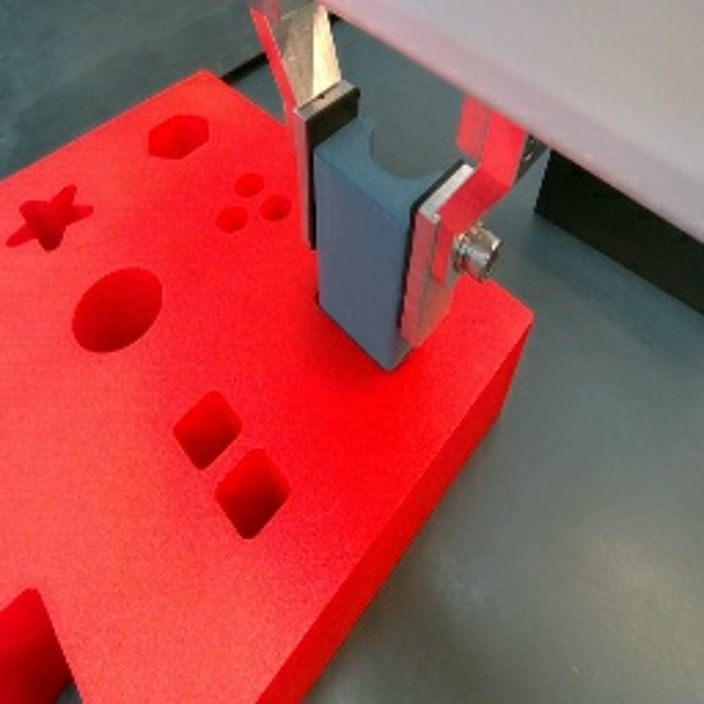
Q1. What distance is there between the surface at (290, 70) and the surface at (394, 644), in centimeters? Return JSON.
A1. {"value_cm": 14.7}

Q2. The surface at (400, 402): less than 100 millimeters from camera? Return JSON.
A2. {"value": false}

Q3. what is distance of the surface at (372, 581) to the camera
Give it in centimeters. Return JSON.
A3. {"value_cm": 14.7}

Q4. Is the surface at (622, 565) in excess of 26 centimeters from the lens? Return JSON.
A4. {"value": false}

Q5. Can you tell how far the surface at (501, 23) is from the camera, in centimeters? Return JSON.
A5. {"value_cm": 6.8}

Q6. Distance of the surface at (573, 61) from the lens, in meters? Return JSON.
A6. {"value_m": 0.064}

